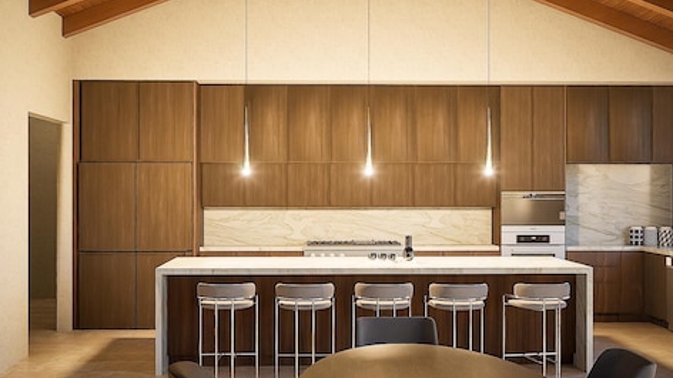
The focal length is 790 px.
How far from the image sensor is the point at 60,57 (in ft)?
26.0

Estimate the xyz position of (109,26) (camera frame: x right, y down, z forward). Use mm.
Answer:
(-2411, -1723, 8351)

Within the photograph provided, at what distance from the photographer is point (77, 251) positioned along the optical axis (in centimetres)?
840

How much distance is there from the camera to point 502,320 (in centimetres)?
654

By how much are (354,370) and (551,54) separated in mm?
5970

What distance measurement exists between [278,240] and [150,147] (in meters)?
1.86

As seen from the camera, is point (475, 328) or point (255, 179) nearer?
point (475, 328)

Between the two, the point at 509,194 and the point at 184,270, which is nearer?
the point at 184,270

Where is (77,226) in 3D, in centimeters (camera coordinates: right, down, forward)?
(-274, 39, 838)

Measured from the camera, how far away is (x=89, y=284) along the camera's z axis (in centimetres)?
841

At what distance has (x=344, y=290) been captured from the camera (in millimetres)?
6582

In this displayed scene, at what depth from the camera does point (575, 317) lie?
6694 mm

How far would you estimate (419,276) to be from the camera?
6.63 meters

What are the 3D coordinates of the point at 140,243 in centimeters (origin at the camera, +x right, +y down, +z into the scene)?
(-208, 57, 841)

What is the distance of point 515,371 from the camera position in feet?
11.3

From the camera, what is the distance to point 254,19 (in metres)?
8.39

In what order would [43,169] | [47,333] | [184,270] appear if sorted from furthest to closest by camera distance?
1. [43,169]
2. [47,333]
3. [184,270]

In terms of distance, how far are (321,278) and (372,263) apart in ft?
1.49

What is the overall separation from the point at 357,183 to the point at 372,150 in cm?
46

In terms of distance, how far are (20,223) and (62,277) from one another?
1.64 meters

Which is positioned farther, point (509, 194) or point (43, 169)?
point (43, 169)

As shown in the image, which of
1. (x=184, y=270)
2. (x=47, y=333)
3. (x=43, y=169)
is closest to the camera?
(x=184, y=270)

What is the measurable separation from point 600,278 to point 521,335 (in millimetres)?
2557
